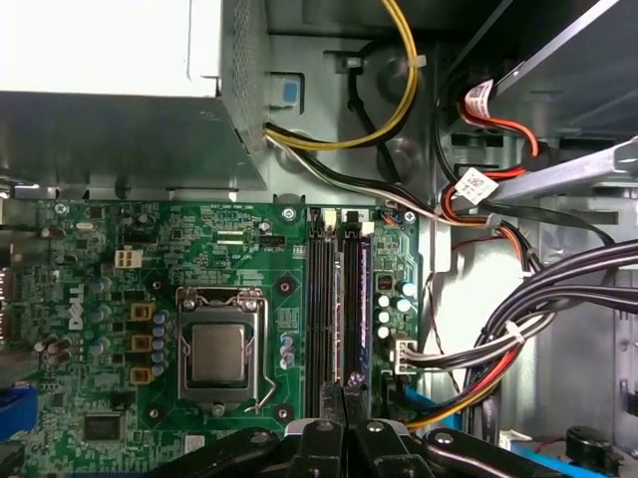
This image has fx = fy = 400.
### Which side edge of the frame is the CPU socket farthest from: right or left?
right

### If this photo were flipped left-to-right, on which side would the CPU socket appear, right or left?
right

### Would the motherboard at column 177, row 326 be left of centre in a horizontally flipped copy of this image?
no

